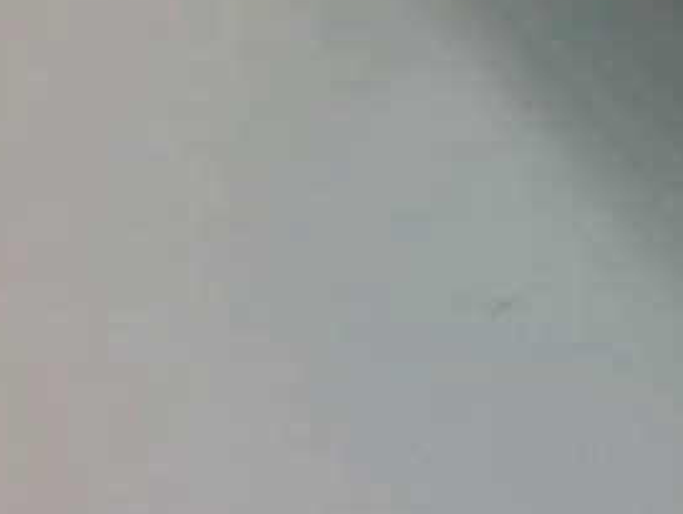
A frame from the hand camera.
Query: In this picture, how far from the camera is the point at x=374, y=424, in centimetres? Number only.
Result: 31.7
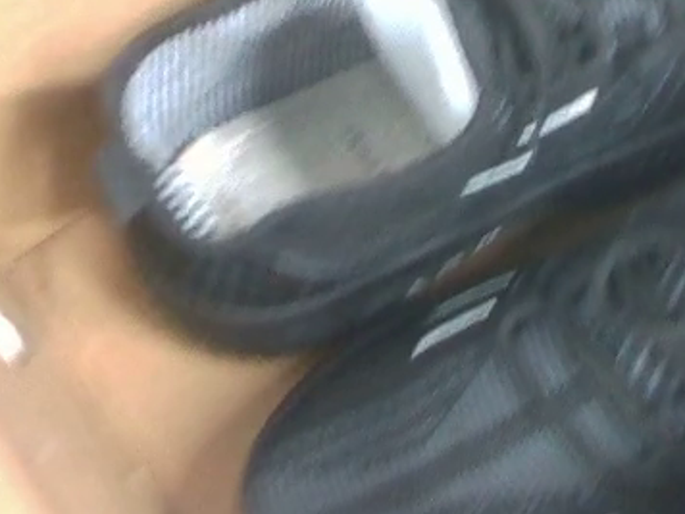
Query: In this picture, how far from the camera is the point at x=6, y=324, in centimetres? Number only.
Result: 34.5
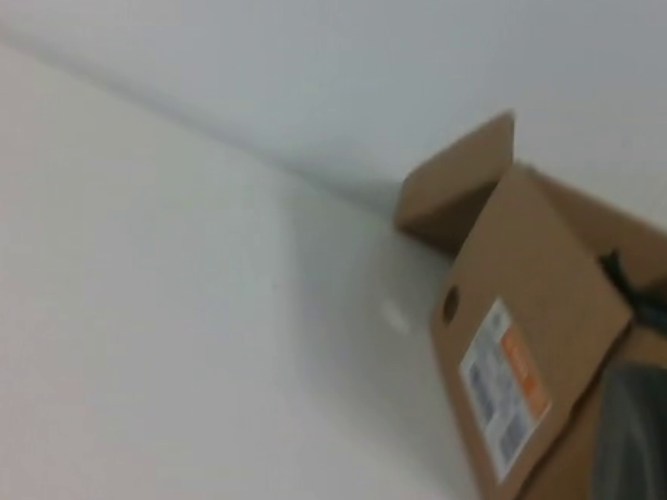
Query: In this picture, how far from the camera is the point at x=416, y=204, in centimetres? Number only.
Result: 73.3
